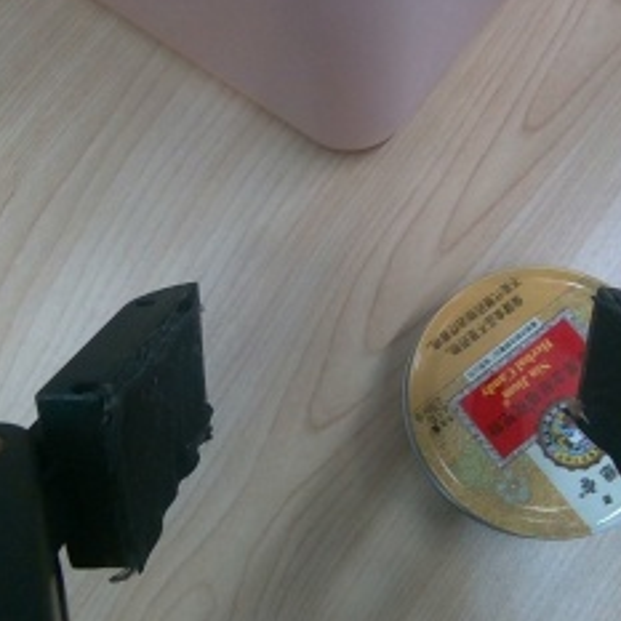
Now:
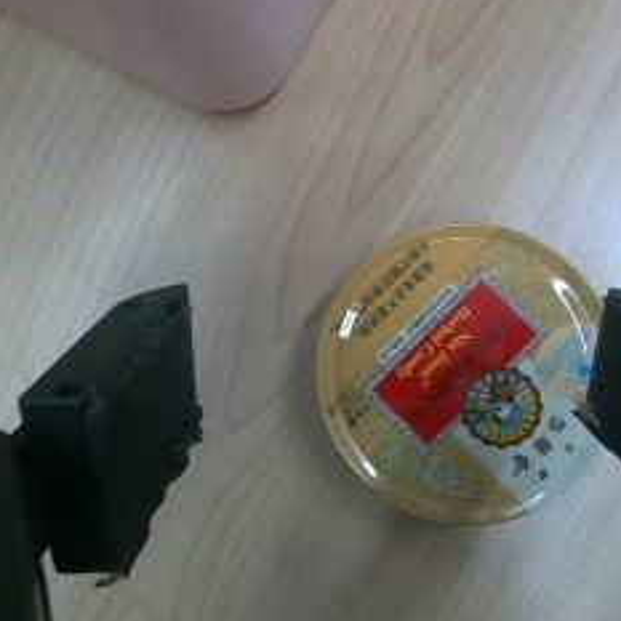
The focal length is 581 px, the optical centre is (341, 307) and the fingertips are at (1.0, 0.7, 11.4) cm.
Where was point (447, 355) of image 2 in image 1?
[527, 380]
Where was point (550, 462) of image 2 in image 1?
[614, 489]
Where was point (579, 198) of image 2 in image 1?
out of view
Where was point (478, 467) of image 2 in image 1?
[547, 486]
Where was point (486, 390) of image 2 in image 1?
[560, 416]
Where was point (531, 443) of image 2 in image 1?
[598, 469]
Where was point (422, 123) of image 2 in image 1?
[513, 183]
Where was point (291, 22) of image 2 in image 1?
[419, 78]
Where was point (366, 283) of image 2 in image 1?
[461, 308]
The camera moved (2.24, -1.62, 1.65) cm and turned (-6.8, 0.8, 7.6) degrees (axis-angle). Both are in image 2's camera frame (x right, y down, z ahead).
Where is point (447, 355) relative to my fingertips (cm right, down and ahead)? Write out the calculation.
Same point in image 1: (527, 380)
Lens distortion: small
Without the rotation = (527, 380) rotated by (6.8, -0.8, -7.6) degrees = (521, 286)
Parallax in x = 521 - 447 = 74 px
Pixels from centre = 521 - 341 = 180 px
Depth = (focal length · move right - pixels from centre · move ahead) / parallax = (581 · 2.24 - 180 · 1.65) / 74 = (1301.44 - 297) / 74 = 1004.44 / 74 = 13.6 cm
Right of the camera = (x - centre x) · depth / focal length = (447 - 341) · 13.6 / 581 = 2.5 cm
Down from the camera = (y - centre y) · depth / focal length = (355 - 307) · 13.6 / 581 = 1.1 cm
From the fingertips = (right, down, depth) - fingertips = (2.5, 1.1, 13.6) - (1.0, 0.7, 11.4) = (1.5, 0.4, 2.2) cm
Would closing now pinch that exact spot? no
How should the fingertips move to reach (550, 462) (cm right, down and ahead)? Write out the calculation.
Same point in image 1: (614, 489)
Lens distortion: small
Without the rotation = (614, 489) rotated by (6.8, -0.8, -7.6) degrees = (614, 379)
Parallax in y = 379 - 462 = -83 px
Pixels from centre = 379 - 307 = 72 px
Depth = (focal length · move down - pixels from centre · move ahead) / parallax = (581 · (-1.62) - 72 · 1.65) / (-83) = (-941.22 - 118.8) / (-83) = -1060.02 / (-83) = 12.8 cm
Right of the camera = (x - centre x) · depth / focal length = (550 - 341) · 12.8 / 581 = 4.6 cm
Down from the camera = (y - centre y) · depth / focal length = (462 - 307) · 12.8 / 581 = 3.4 cm
From the fingertips = (right, down, depth) - fingertips = (4.6, 3.4, 12.8) - (1.0, 0.7, 11.4) = (3.6, 2.7, 1.4) cm
Would closing now pinch that exact spot? no
